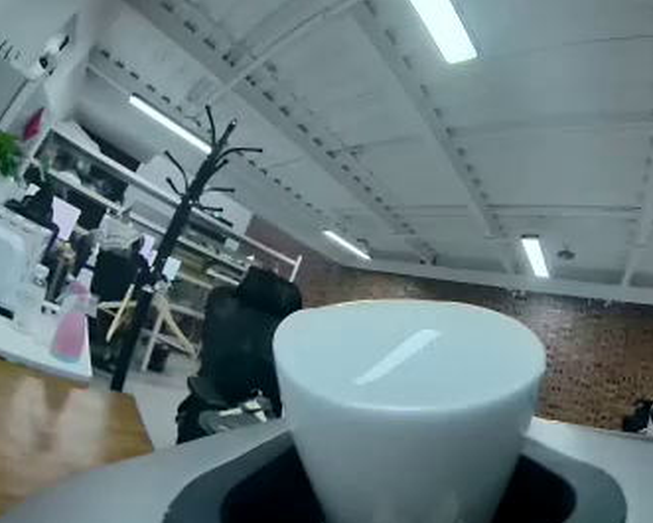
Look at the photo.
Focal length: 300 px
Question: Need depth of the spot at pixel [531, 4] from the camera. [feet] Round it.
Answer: 3

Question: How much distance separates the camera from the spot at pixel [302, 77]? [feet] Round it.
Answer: 7

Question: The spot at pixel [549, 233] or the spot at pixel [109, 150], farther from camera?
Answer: spot at pixel [109, 150]

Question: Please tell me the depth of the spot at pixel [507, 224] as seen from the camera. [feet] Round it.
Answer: 10

